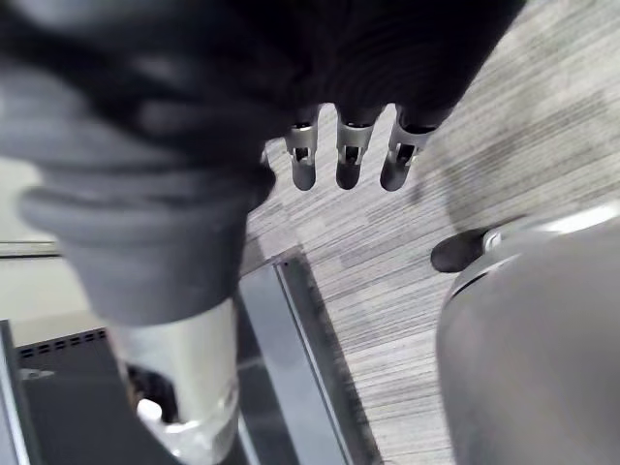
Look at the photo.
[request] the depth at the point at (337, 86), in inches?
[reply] The camera is 2.9 inches from the point at (337, 86).
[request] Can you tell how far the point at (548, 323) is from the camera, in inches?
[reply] Estimated at 4.8 inches.
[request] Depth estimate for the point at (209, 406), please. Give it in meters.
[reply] Somewhere near 0.077 meters.
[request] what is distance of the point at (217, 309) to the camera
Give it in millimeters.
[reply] I'd say 69 millimeters.
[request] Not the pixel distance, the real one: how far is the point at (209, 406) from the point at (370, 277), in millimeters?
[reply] Somewhere around 595 millimeters.
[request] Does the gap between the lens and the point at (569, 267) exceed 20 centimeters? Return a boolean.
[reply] false
